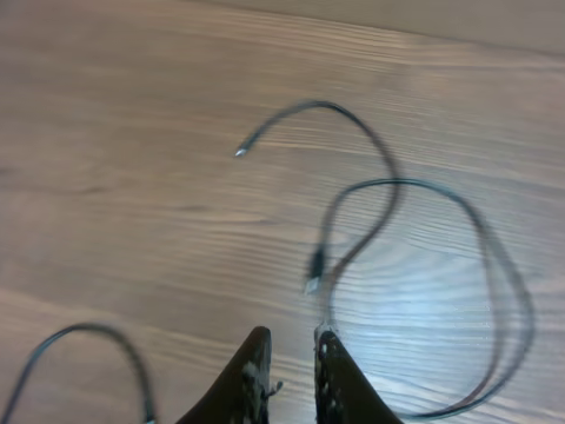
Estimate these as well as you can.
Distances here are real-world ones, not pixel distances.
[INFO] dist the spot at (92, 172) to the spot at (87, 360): 19 centimeters
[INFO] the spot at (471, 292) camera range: 35 centimeters
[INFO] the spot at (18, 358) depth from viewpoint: 36 centimeters
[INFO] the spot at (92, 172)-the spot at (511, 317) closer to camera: the spot at (511, 317)
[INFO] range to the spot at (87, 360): 36 centimeters
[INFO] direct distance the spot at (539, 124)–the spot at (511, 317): 21 centimeters
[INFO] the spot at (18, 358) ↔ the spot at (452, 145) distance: 48 centimeters
